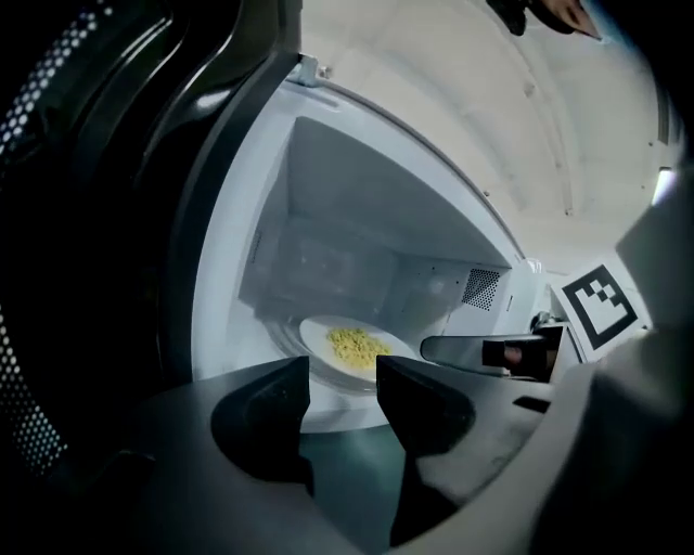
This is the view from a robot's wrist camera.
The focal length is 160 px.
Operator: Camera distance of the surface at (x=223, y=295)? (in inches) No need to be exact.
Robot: 3 in
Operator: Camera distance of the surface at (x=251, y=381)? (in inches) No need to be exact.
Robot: 2 in
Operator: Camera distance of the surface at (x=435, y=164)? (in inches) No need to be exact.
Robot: 4 in
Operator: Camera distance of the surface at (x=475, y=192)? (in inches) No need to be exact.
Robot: 5 in
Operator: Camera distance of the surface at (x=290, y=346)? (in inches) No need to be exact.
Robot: 6 in
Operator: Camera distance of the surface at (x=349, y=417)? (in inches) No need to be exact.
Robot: 5 in
